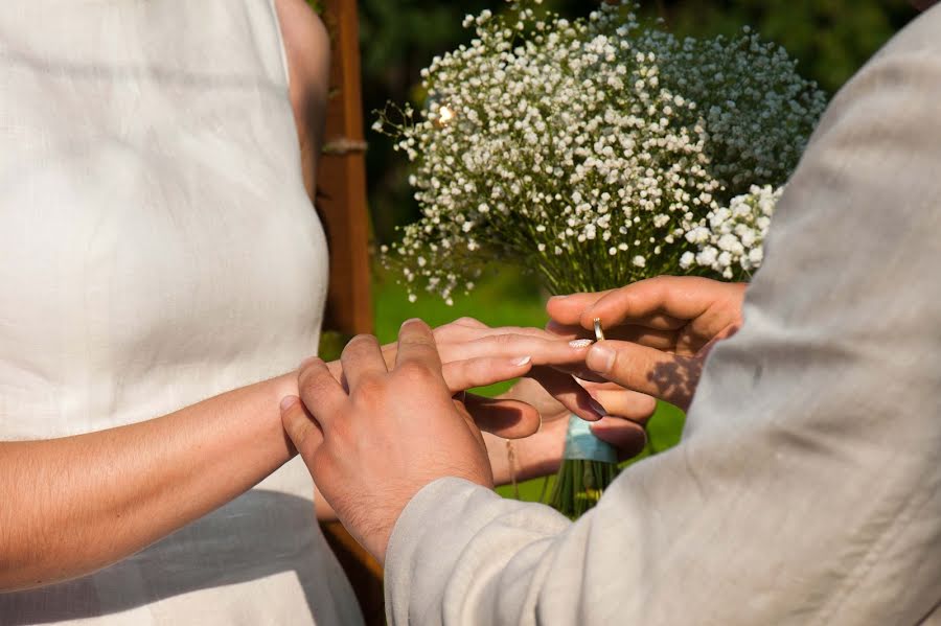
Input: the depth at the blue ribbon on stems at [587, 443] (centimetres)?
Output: About 128.3 centimetres
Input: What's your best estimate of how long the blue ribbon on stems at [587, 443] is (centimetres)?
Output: About 4.8 centimetres
